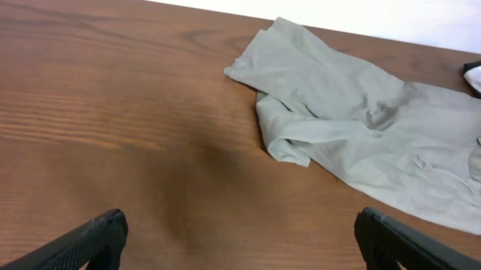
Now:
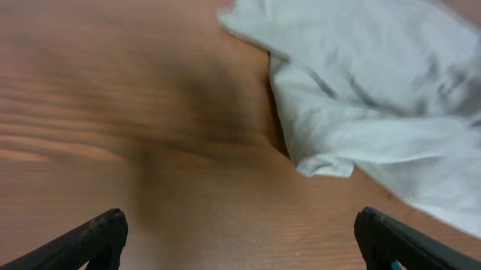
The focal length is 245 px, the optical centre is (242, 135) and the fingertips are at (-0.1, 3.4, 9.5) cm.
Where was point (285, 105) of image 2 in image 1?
[262, 117]
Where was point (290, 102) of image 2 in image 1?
[264, 114]
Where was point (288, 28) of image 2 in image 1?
[267, 76]
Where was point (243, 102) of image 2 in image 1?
[239, 120]
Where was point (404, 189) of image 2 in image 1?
[339, 169]
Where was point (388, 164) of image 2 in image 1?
[325, 151]
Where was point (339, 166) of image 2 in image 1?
[299, 158]
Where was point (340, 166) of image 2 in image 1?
[301, 158]
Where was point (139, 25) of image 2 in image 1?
[174, 74]
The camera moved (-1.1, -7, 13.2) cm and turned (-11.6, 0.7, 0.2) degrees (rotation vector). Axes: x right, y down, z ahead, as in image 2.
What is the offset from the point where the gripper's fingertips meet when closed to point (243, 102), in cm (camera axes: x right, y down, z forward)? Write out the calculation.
In image 1: (239, 120)
Lens distortion: small
With the camera's turn undone = (239, 120) rotated by (11.6, -0.7, -0.2) degrees = (236, 69)
Parallax in y = 69 - 102 = -33 px
Pixels from centre = 69 - 135 = -66 px
Depth = (focal length · move down - pixels from centre · move ahead) / parallax = (245 · (-7) - (-66) · 13.2) / (-33) = (-1715 - (-871.2)) / (-33) = -843.8 / (-33) = 25.6 cm
Right of the camera = (x - centre x) · depth / focal length = (243 - 242) · 25.6 / 245 = 0.1 cm
Down from the camera = (y - centre y) · depth / focal length = (102 - 135) · 25.6 / 245 = -3.4 cm
Offset = (right, down, depth) - fingertips = (0.1, -3.4, 25.6) - (-0.1, 3.4, 9.5) = (0.2, -6.8, 16.1) cm
Between the fingers? no
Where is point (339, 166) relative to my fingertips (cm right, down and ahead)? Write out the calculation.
In image 1: (299, 158)
Lens distortion: small
With the camera's turn undone = (299, 158) rotated by (11.6, -0.7, -0.2) degrees = (296, 108)
Parallax in y = 108 - 166 = -58 px
Pixels from centre = 108 - 135 = -27 px
Depth = (focal length · move down - pixels from centre · move ahead) / parallax = (245 · (-7) - (-27) · 13.2) / (-58) = (-1715 - (-356.4)) / (-58) = -1358.6 / (-58) = 23.4 cm
Right of the camera = (x - centre x) · depth / focal length = (339 - 242) · 23.4 / 245 = 9.3 cm
Down from the camera = (y - centre y) · depth / focal length = (166 - 135) · 23.4 / 245 = 3.0 cm
Offset = (right, down, depth) - fingertips = (9.3, 3.0, 23.4) - (-0.1, 3.4, 9.5) = (9.4, -0.4, 13.9) cm
Between the fingers? no
